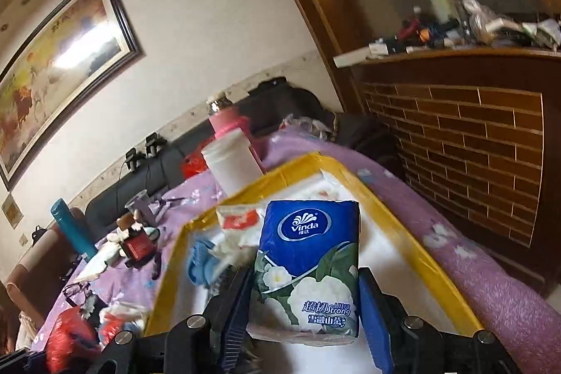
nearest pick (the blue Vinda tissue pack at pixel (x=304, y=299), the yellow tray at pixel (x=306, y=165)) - the blue Vinda tissue pack
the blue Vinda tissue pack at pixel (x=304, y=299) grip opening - 5cm
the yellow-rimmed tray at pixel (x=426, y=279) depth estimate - 14cm
